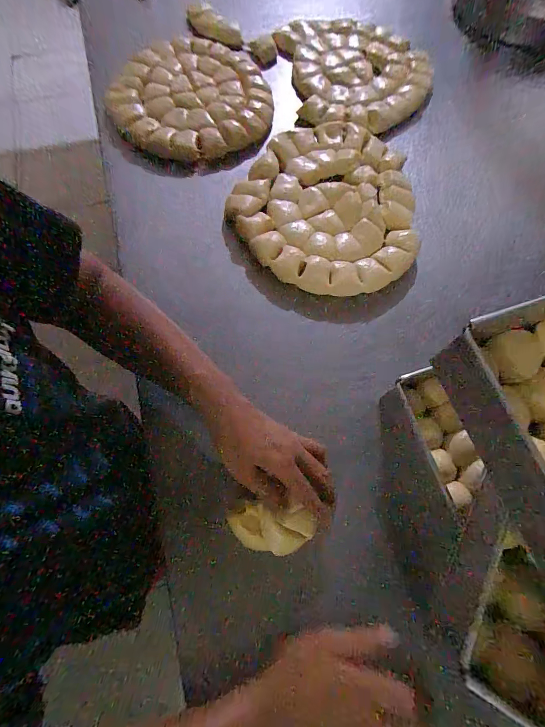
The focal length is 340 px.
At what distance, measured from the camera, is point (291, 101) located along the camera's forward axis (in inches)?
23.39

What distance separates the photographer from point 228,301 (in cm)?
45.3

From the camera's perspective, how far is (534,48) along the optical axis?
532 mm

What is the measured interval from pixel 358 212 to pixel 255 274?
0.545 feet

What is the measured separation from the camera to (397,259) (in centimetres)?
45.4

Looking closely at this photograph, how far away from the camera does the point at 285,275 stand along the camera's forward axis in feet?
1.489

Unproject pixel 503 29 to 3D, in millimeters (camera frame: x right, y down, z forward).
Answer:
(349, -506, 511)

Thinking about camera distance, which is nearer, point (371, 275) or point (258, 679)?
point (258, 679)

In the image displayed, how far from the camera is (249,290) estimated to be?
457mm

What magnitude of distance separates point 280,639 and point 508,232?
62.6 centimetres

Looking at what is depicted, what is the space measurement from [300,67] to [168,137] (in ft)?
0.921

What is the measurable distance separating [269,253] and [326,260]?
0.078 m

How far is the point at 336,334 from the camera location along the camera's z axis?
433 mm

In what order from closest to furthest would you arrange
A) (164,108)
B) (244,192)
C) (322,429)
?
1. (322,429)
2. (244,192)
3. (164,108)

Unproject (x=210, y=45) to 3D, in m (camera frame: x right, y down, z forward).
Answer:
(-0.110, -0.565, 0.599)

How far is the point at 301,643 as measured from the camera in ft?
0.975

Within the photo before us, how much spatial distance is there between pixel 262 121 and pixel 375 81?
21.9cm

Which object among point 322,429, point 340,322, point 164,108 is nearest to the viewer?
point 322,429

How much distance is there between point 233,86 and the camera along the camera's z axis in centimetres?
56.7

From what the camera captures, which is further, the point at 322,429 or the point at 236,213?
the point at 236,213

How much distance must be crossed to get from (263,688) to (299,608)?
0.062 metres

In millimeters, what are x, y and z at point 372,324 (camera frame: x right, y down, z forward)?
(129, -51, 435)

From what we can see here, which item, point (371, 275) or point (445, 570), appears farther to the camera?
point (371, 275)
